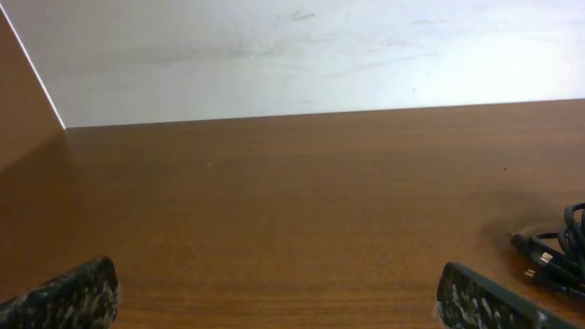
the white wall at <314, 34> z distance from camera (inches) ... 21.8
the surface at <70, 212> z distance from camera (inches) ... 16.8
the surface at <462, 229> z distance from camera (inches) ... 13.4
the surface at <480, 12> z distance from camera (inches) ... 20.3
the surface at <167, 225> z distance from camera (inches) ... 15.3
